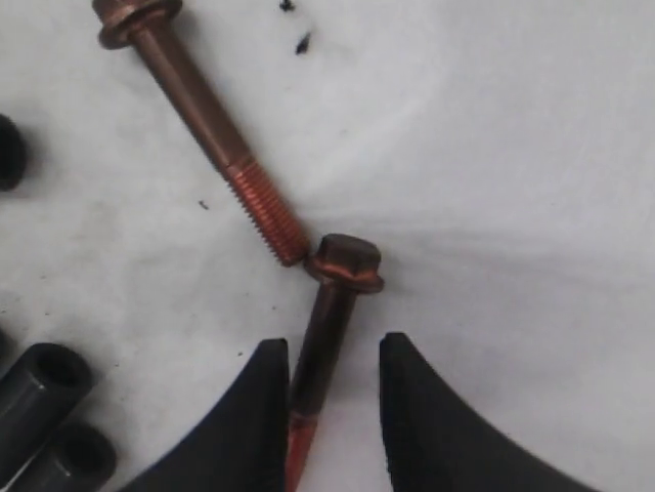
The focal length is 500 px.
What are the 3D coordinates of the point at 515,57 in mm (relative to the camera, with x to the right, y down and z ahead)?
(42, -38, 117)

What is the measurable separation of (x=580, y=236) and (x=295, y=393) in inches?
3.15

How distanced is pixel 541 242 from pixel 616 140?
2.9 centimetres

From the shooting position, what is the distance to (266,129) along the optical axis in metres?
0.117

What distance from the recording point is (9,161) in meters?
0.106

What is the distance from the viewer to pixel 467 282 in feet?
0.413

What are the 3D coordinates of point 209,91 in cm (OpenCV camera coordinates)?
(-2.7, -3.0, 11.3)

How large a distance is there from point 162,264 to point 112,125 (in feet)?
0.112

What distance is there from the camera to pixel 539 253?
125 mm

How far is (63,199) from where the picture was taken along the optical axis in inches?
4.64

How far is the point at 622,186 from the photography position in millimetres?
123

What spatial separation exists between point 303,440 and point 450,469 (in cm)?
6.3

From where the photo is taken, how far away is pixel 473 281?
4.96 inches

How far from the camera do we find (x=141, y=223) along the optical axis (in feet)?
0.392

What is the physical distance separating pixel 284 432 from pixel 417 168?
0.217 feet

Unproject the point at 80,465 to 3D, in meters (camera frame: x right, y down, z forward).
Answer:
(-0.060, 0.058, 0.121)

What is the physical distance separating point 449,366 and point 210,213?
0.235 ft

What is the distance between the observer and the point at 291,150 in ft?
0.387
